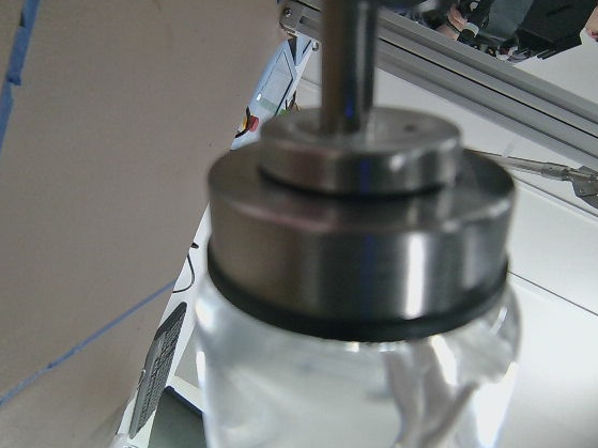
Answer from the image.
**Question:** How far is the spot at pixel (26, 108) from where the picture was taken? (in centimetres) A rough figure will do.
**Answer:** 27 cm.

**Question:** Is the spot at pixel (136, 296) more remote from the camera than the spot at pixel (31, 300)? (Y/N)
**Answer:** Y.

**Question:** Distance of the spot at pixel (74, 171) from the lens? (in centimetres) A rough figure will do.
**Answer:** 34 cm.

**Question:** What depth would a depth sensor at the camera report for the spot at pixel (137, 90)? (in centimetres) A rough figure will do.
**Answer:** 37 cm.

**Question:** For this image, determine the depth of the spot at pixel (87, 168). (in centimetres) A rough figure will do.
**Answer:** 35 cm.

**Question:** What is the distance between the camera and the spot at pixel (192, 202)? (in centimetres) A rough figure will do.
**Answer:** 61 cm.

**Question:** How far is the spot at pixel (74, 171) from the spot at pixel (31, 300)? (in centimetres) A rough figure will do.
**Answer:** 11 cm.

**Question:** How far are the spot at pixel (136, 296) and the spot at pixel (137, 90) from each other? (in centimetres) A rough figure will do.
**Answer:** 29 cm.

